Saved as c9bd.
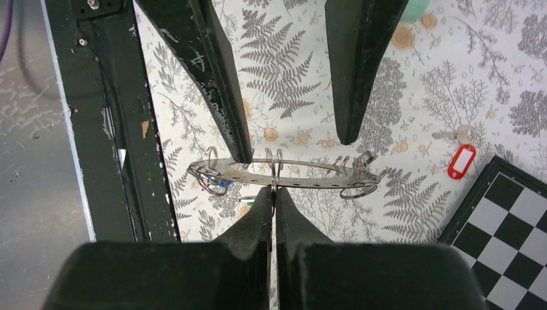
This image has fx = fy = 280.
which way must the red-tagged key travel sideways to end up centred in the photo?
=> left
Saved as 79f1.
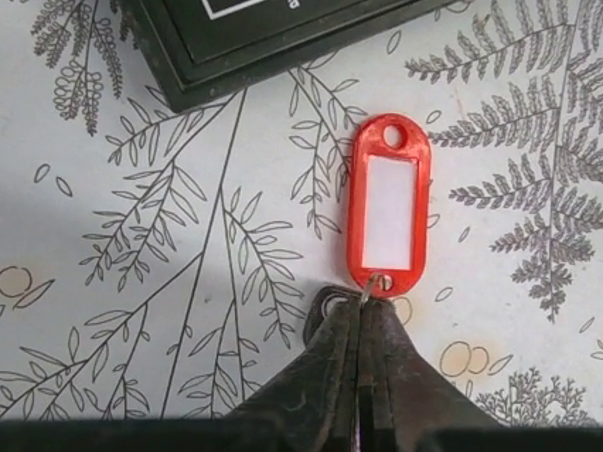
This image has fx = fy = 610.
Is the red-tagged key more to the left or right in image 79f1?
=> right
